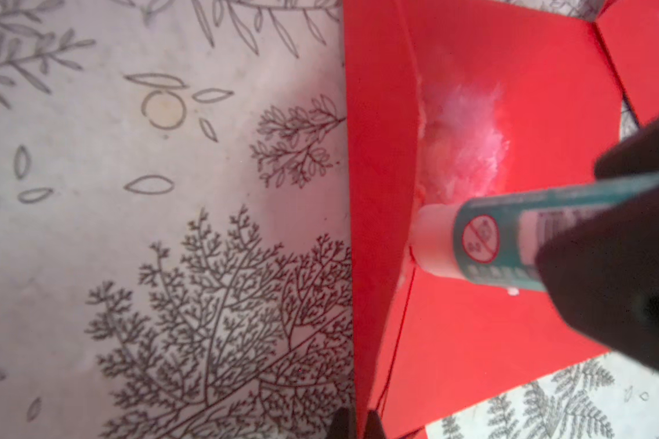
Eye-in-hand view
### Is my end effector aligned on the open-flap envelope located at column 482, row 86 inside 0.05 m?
Nope.

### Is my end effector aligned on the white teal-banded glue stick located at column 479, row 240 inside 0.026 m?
Nope.

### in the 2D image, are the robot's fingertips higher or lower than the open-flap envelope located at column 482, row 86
Lower.

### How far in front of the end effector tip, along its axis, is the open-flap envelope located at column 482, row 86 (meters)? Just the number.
0.048

